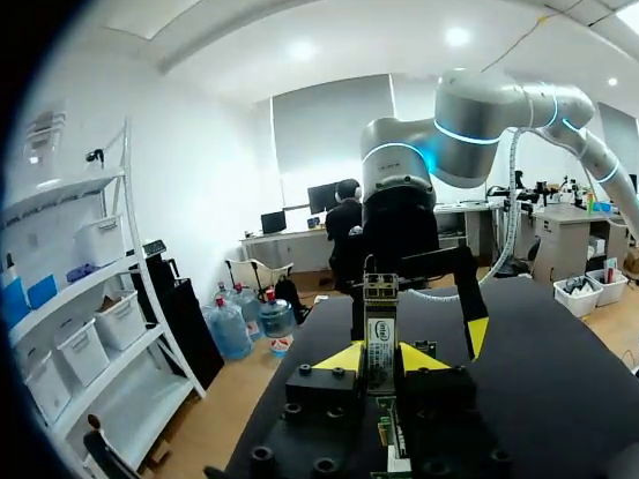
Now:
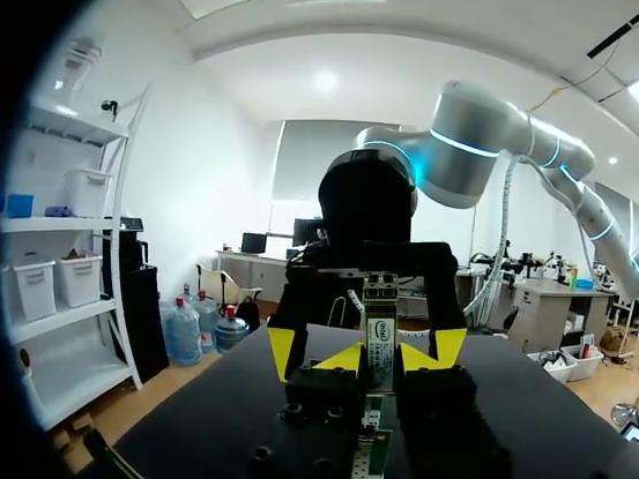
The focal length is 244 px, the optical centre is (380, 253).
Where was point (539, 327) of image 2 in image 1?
[562, 254]
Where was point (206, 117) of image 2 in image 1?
[192, 121]
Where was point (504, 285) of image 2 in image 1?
[523, 215]
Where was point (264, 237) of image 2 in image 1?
[281, 213]
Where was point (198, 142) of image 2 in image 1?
[192, 147]
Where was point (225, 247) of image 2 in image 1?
[247, 234]
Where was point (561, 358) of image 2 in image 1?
[587, 284]
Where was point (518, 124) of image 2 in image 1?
[516, 104]
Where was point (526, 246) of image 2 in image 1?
[539, 169]
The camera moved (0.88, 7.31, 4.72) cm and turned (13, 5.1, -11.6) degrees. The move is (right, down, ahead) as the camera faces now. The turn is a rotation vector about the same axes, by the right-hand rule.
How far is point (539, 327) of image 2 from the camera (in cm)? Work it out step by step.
Match in image 1: (562, 254)
Lens distortion: too large to triangulate
Estimated depth: about 159.8 cm
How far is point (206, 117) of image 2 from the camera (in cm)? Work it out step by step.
Match in image 1: (192, 121)
Lens distortion: too large to triangulate
Estimated depth: about 170.4 cm
